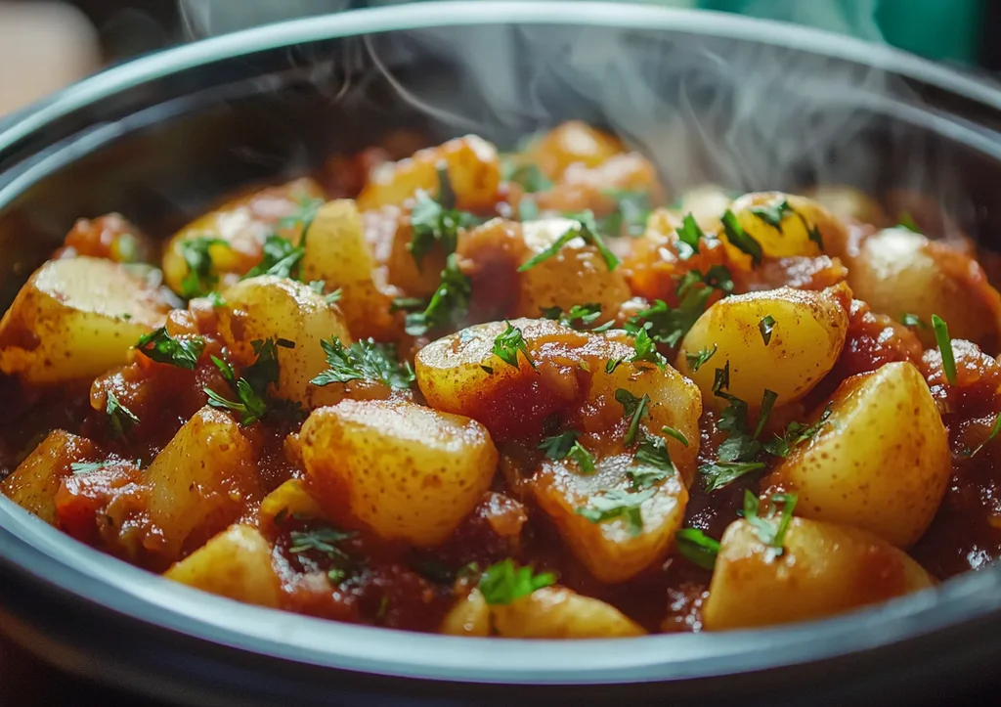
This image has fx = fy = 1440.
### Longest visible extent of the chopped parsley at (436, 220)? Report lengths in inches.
about 0.9 inches

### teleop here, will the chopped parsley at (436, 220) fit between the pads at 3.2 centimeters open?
yep

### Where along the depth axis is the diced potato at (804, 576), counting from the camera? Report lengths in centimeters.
about 24.8 centimeters

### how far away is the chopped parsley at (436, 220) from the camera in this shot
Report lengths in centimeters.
about 33.6 centimeters

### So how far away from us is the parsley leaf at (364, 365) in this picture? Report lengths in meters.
about 0.297 meters

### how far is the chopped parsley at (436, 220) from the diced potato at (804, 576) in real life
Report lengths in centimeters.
about 13.0 centimeters

